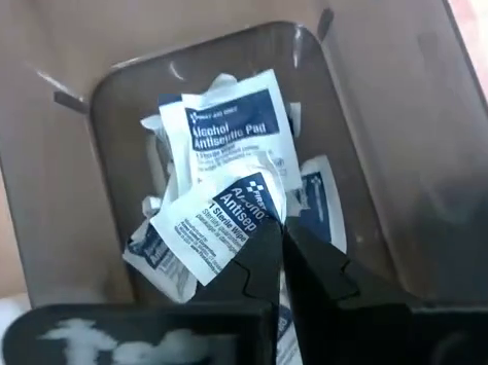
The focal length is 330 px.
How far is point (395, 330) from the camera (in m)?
0.042
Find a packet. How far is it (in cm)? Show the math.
Pixel: (227, 123)
Edges: (173, 155), (288, 128)
Size in pixels = sqrt((288 - 173)^2 + (155 - 128)^2) = 118 px
Real size ≈ 4.8 cm
Distance from the camera = focal length * real size / size in pixels = 330 * 4.8 / 118 = 13.4 cm
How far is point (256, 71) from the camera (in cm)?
15.9
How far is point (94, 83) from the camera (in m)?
0.167
